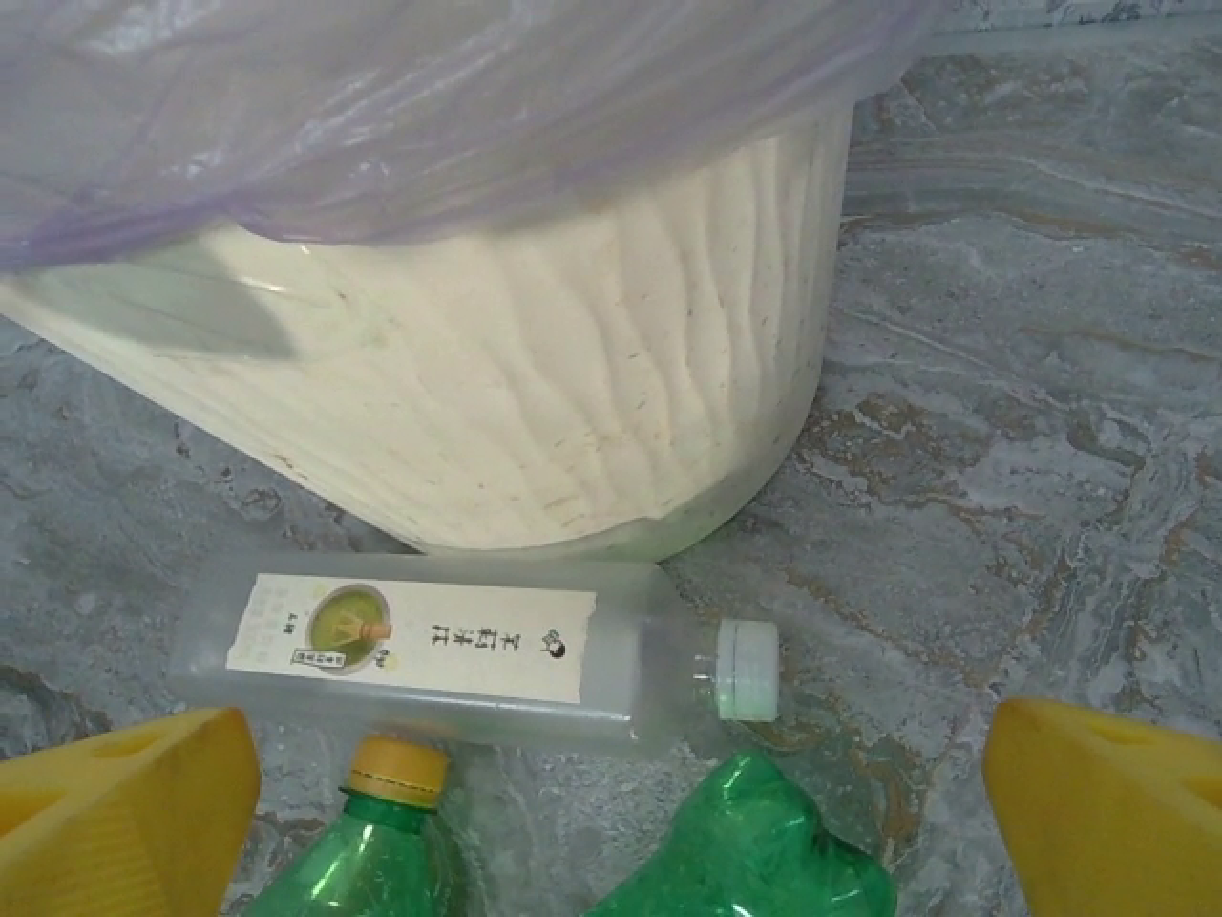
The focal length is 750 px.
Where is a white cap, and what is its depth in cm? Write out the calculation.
Pixel: (749, 644)
Endpoints: (747, 621), (747, 721)
Size in the image = 721 − 621 = 100 px
Physical size ≈ 2.9 cm
Distance = focal length × physical size / size in the image = 750 × 2.9 / 100 = 21.8 cm
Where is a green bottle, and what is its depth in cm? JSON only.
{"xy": [749, 849], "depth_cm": 18.9}
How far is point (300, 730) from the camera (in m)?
0.290
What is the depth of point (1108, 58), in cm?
34.6
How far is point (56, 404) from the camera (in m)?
0.412
